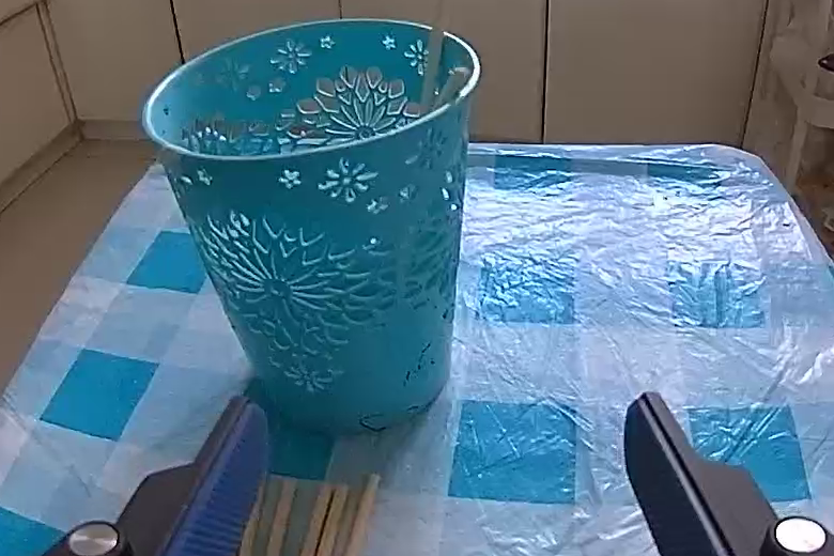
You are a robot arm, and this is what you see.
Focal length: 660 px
(1) How broad is the teal cut-out basket?
[a] 56 millimetres
[b] 106 millimetres
Solution: b
(2) What is the real-world size of the teal cut-out basket at its longest?
[a] 88 millimetres
[b] 60 millimetres
[c] 184 millimetres
[d] 127 millimetres
Solution: c
(3) Report the depth value at the teal cut-out basket.
[a] 128 millimetres
[b] 319 millimetres
[c] 203 millimetres
[d] 503 millimetres
Solution: c
(4) Range to the white rack at (823,114)?
[a] 449 millimetres
[b] 770 millimetres
Solution: b
